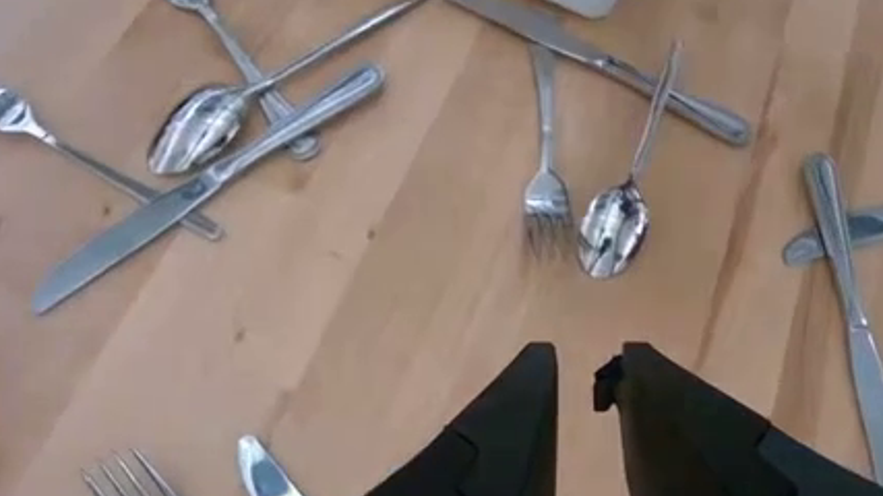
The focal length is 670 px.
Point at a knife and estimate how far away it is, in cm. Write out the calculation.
Location: (154, 218)
Edges: (33, 298), (379, 69)
Size in pixels = √((379 − 33)² + (298 − 69)²) = 415 px
Real size ≈ 21.5 cm
Depth = focal length × real size ÷ size in pixels = 670 × 21.5 ÷ 415 = 34.7 cm
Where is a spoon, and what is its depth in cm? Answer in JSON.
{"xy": [613, 228], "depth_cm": 37.6}
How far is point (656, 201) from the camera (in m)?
0.394
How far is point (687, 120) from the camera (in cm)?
41.8
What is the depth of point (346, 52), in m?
0.403
